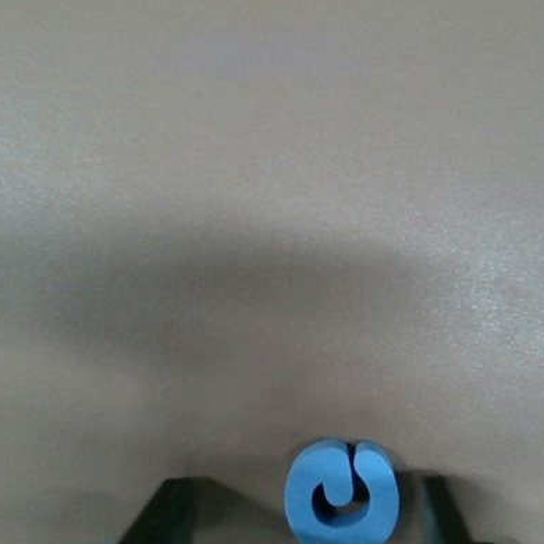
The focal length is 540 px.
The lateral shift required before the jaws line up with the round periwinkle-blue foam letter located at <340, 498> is 0.010 meters right.
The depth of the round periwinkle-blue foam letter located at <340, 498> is 0.142 meters.
